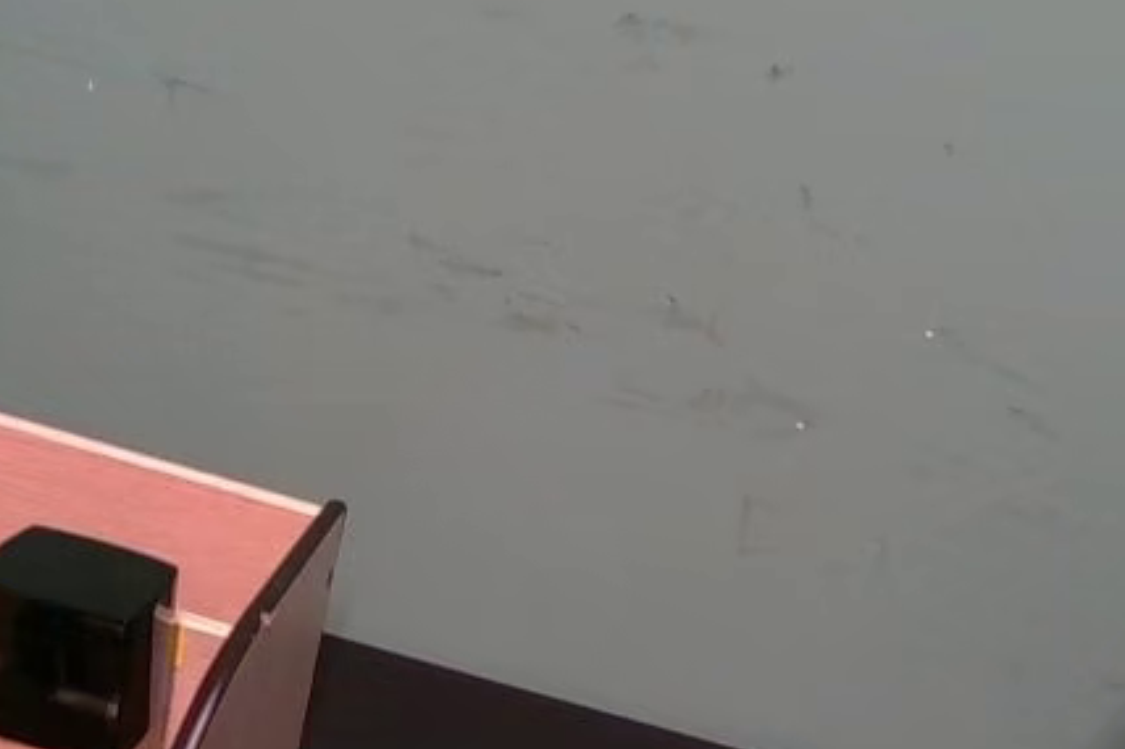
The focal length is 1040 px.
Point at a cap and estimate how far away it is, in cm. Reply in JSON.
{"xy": [59, 618], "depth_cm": 21.5}
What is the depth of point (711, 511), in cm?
45.3
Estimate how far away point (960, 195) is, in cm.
39.3
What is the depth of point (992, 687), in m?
0.472
